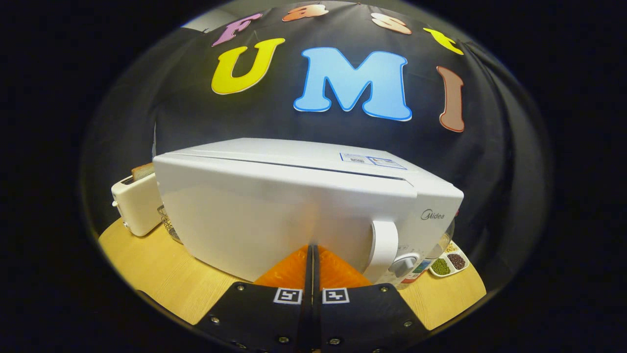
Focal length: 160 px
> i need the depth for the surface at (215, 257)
18.8 centimeters
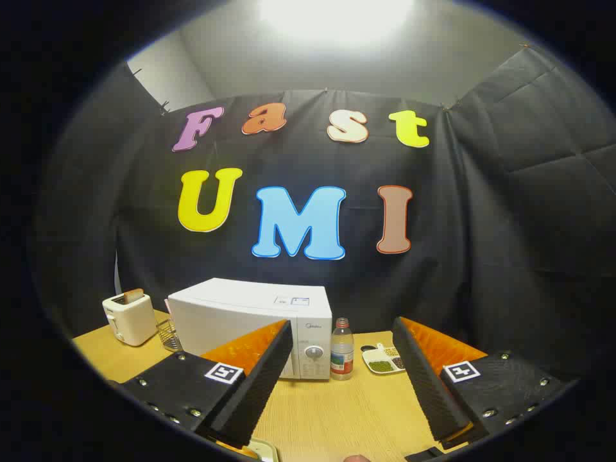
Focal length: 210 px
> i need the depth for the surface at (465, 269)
62.6 centimeters
